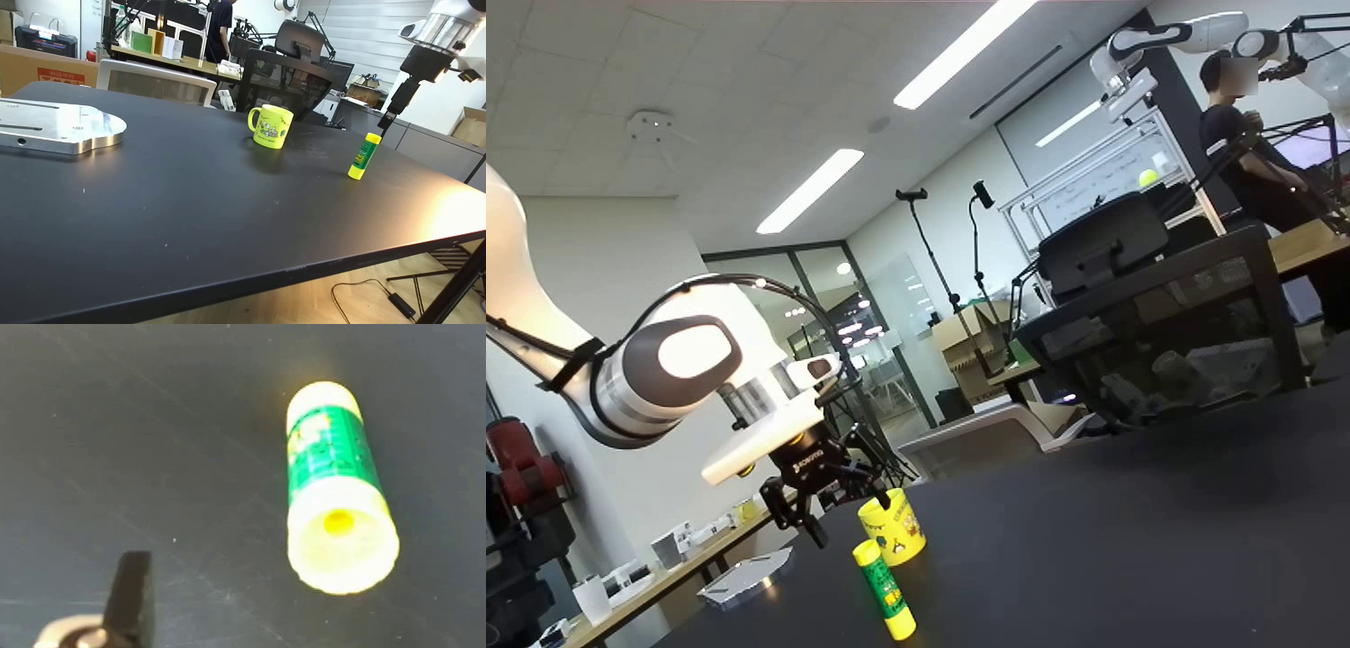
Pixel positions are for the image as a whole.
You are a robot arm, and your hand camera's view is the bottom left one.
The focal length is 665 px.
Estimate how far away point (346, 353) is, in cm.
27.6
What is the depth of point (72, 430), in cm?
30.4
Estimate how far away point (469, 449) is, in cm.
29.1
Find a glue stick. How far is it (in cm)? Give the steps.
Pixel: (331, 447)
Edge pixels: (287, 488), (381, 488)
Size in the image = 381 - 287 = 94 px
True size ~ 2.9 cm
Depth = focal length * true size / size in the image = 665 * 2.9 / 94 = 20.5 cm
